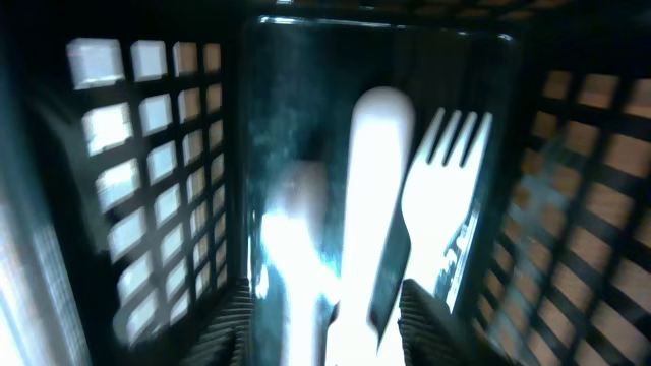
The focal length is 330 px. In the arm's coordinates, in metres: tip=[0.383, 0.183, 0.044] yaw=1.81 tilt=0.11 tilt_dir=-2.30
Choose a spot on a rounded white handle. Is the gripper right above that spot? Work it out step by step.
Rounded white handle: at (377, 203)
Spot straight below the gripper: (330, 222)
Offset right in the image ≈ 0.019 m
Offset up in the image ≈ 0.011 m
Image right, in the arm's axes = (cos(yaw), sin(yaw)) = (cos(1.81), sin(1.81)) = (-0.237, 0.972)
Image up, in the arm's axes = (-sin(yaw), cos(yaw)) = (-0.972, -0.237)
Move = offset right × image right + offset up × image up = 0.019 × (-0.237, 0.972) + 0.011 × (-0.972, -0.237) = (-0.015, 0.016) m
New position = tip + move = (0.383, 0.183) + (-0.015, 0.016) = (0.368, 0.199) m
Distance to move = √((-0.015)² + 0.016²) = 0.022 m
Lined up (within 0.02 m)? 0.022 ≥ 0.02, so no
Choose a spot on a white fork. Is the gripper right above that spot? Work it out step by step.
White fork: at (440, 191)
Spot straight below the gripper: (330, 222)
Offset right in the image ≈ 0.044 m
Offset up in the image ≈ 0.016 m
Image right, in the arm's axes = (cos(yaw), sin(yaw)) = (cos(1.81), sin(1.81)) = (-0.237, 0.972)
Image up, in the arm's axes = (-sin(yaw), cos(yaw)) = (-0.972, -0.237)
Move = offset right × image right + offset up × image up = 0.044 × (-0.237, 0.972) + 0.016 × (-0.972, -0.237) = (-0.026, 0.039) m
New position = tip + move = (0.383, 0.183) + (-0.026, 0.039) = (0.357, 0.222) m
Distance to move = √((-0.026)² + 0.039²) = 0.047 m
Lined up (within 0.02 m)? 0.047 ≥ 0.02, so no
